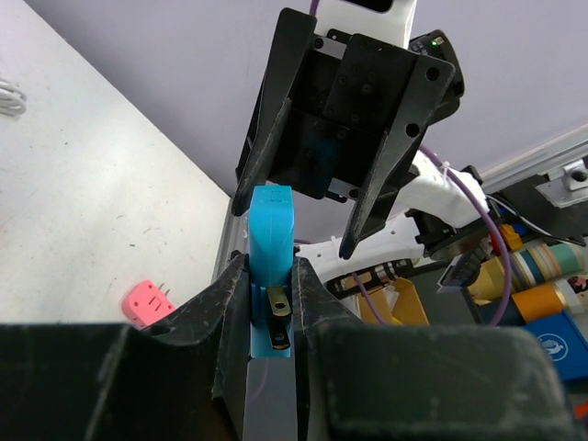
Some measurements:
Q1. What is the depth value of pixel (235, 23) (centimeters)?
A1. 61.7

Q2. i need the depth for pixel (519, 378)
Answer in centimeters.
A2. 3.1

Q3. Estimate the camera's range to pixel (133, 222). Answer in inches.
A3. 21.2

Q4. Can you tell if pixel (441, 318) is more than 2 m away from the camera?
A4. no

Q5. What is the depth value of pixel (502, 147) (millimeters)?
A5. 743

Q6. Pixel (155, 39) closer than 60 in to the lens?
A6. yes

